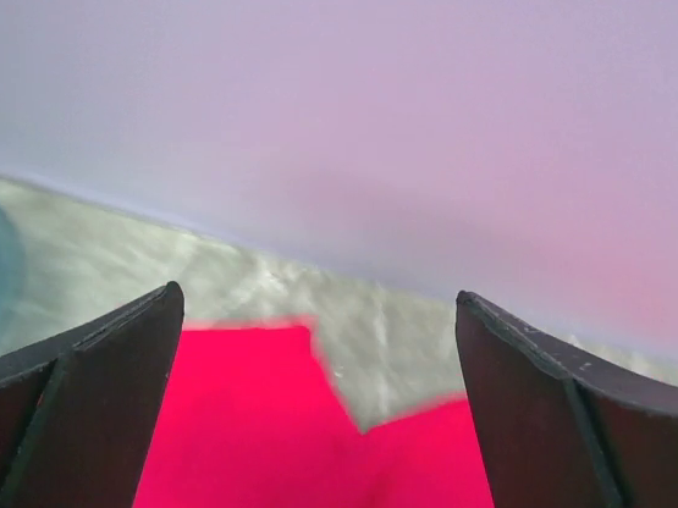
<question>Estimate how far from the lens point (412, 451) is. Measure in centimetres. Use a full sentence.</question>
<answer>From the look of it, point (412, 451) is 43.3 cm from the camera.</answer>
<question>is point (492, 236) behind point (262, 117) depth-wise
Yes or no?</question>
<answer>yes</answer>
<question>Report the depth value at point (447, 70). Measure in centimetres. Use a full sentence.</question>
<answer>Point (447, 70) sits 24.2 cm from the camera.</answer>
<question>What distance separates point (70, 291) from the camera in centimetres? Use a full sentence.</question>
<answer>Relative to the camera, point (70, 291) sits at a depth of 39.4 cm.</answer>
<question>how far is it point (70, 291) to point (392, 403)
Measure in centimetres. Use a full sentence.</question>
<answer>In the real scene, point (70, 291) and point (392, 403) are separated by 29.8 cm, point to point.</answer>
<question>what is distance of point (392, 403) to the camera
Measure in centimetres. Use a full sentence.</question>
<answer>Along the camera's viewing axis, point (392, 403) is 44.6 cm out.</answer>
